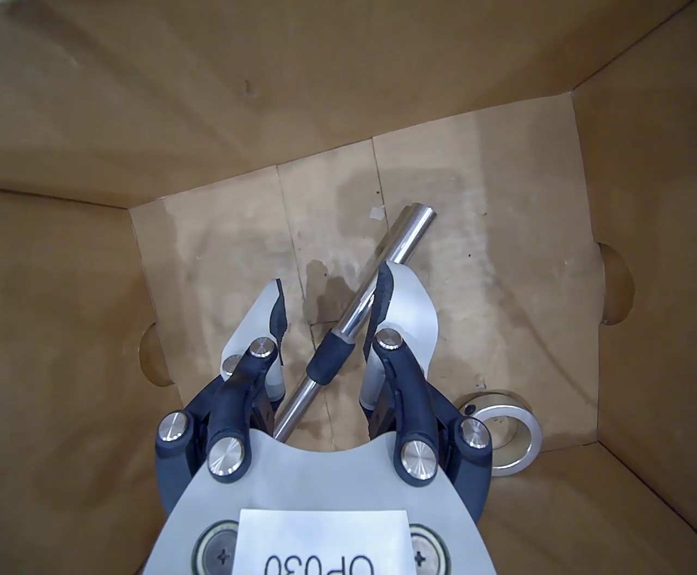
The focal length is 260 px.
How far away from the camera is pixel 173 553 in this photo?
6.6cm

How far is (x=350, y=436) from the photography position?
1.432 ft
